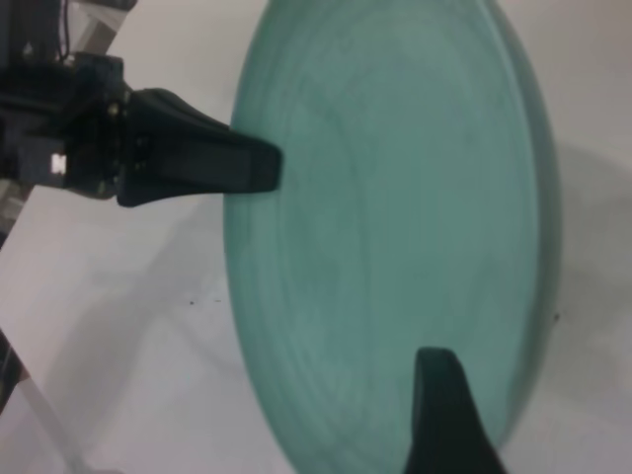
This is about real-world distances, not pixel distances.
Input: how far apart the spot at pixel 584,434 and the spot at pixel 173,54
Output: 54.0 cm
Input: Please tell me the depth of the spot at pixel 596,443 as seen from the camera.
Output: 26.2 cm
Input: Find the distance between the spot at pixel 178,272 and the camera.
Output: 50.4 cm
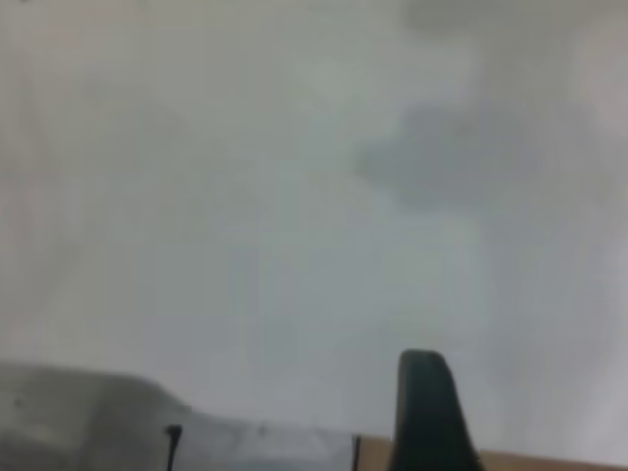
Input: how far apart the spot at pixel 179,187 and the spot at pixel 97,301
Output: 9.6 cm
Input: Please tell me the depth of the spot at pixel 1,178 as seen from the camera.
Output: 42.9 cm
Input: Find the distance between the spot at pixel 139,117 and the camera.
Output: 41.2 cm
